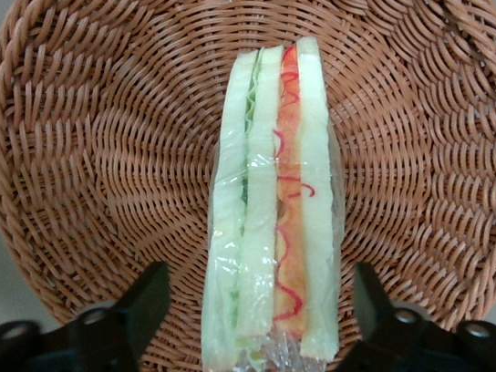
(1) What's the offset between my fingertips and the wrapped sandwich near x=270, y=208, per axis of my own frame? Measure in cm. No need to be exact. Positive means right and down and forward.
Solution: (+0, -4, -2)
